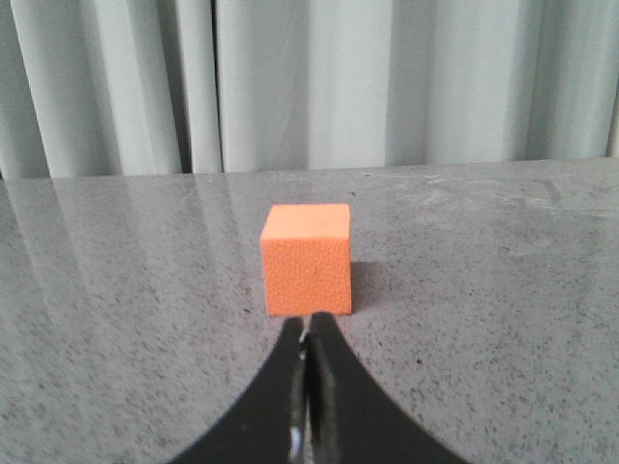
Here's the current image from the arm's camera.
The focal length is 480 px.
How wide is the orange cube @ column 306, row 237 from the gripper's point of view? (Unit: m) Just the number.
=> 0.058
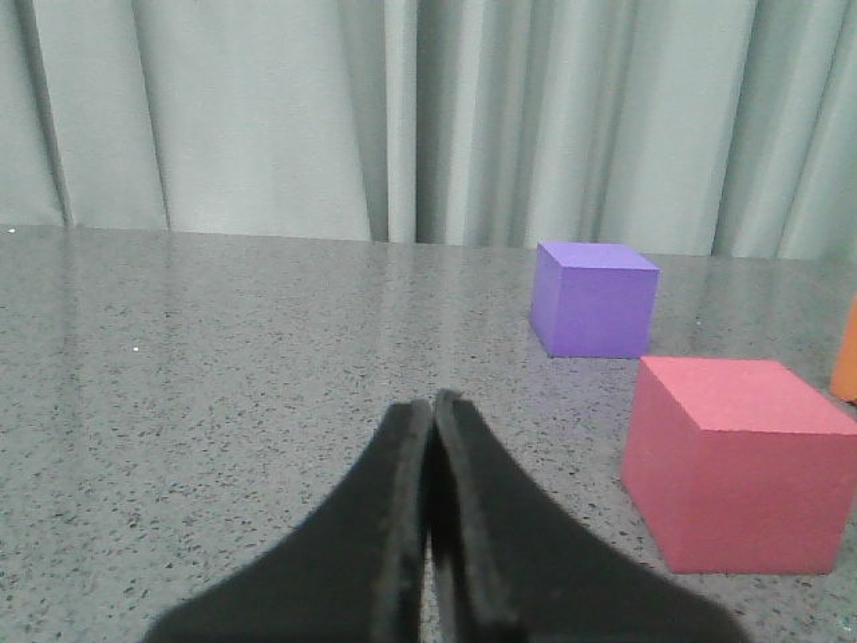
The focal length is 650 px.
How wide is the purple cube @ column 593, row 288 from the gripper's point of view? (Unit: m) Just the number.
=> 0.078
